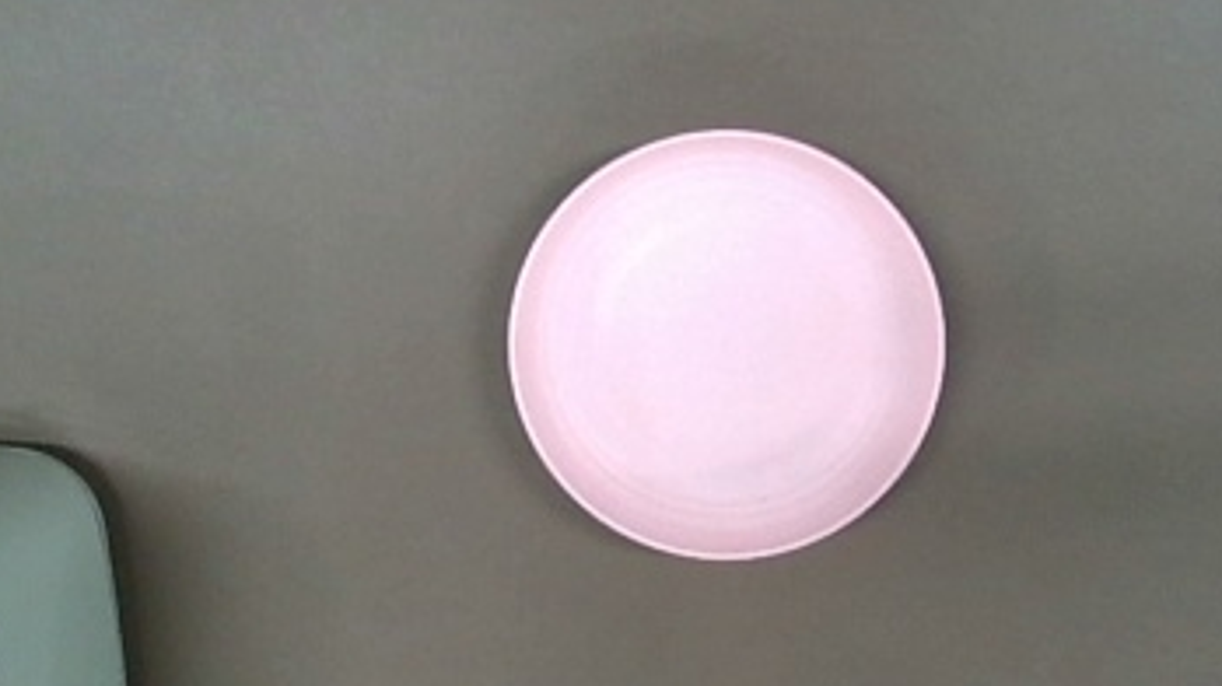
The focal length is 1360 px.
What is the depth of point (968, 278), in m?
0.648
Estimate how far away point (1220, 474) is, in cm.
66.1
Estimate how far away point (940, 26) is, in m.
0.632
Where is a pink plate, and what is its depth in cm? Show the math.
Location: (723, 344)
Opposite edges: (509, 346), (943, 346)
Apparent size = 943 − 509 = 434 px
Physical size ≈ 20.2 cm
Depth = focal length × physical size / apparent size = 1360 × 20.2 / 434 = 63.3 cm
